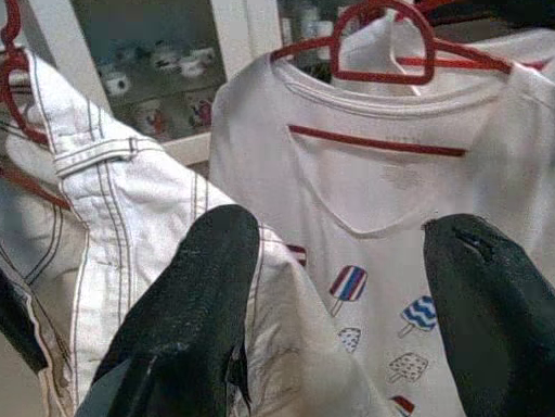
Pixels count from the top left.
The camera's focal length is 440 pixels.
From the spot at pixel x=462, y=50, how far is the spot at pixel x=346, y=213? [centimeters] 17.0 cm
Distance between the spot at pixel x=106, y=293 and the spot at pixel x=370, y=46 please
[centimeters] 30.6 cm
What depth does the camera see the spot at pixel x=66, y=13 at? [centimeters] 80.5 cm
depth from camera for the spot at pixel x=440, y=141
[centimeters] 33.5 cm
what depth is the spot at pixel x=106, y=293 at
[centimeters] 27.7 cm
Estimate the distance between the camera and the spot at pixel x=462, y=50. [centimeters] 31.3 cm
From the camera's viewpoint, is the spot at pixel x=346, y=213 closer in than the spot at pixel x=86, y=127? no
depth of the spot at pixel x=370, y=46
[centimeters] 40.2 cm
